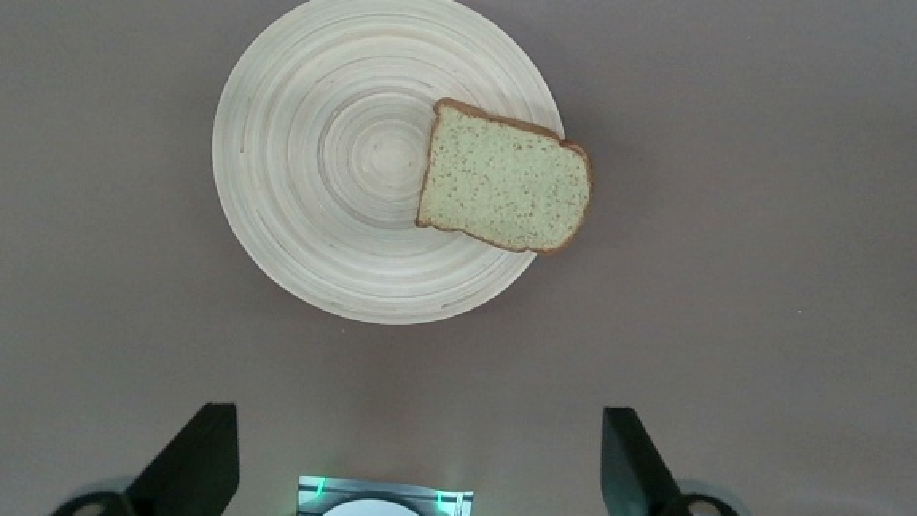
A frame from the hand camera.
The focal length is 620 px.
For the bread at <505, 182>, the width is 140 mm.
